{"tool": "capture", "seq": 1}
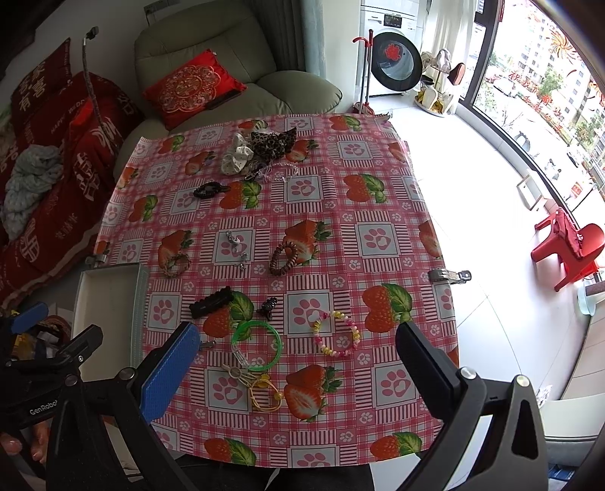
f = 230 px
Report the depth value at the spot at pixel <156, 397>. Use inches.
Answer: 2.5
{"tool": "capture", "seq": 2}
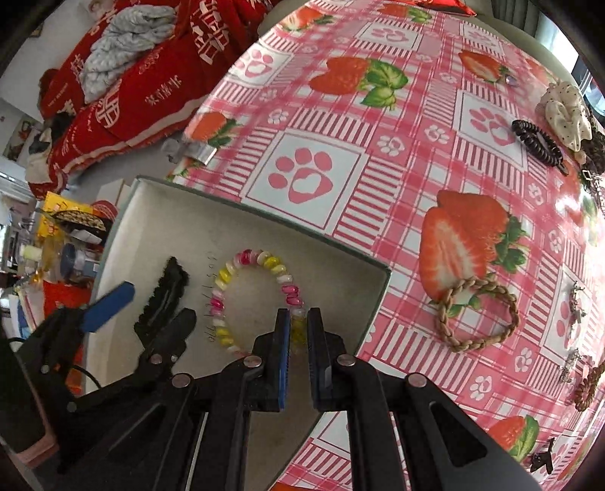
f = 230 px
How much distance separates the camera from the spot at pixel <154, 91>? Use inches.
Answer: 25.5
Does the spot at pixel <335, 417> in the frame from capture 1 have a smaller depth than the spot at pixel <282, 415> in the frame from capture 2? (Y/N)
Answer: N
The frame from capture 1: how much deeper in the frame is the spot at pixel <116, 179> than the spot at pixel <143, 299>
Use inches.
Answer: 12.6
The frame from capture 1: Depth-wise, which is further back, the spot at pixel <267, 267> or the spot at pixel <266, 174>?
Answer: spot at pixel <266, 174>
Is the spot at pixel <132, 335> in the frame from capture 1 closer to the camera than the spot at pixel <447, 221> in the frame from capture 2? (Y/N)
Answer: N
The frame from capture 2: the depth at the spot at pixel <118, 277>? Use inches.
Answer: 6.9
